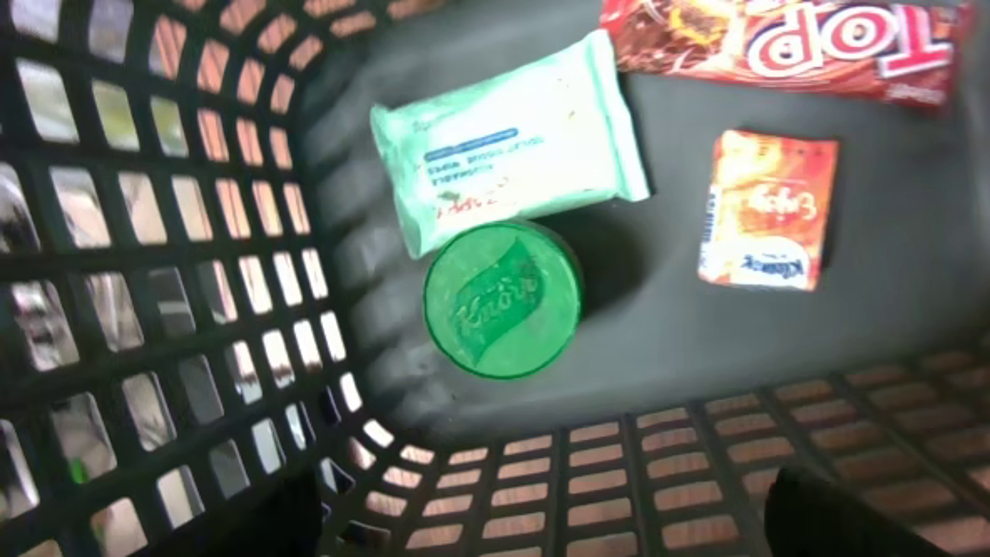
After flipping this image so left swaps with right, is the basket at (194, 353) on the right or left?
right
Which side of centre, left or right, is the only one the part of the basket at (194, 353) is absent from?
right
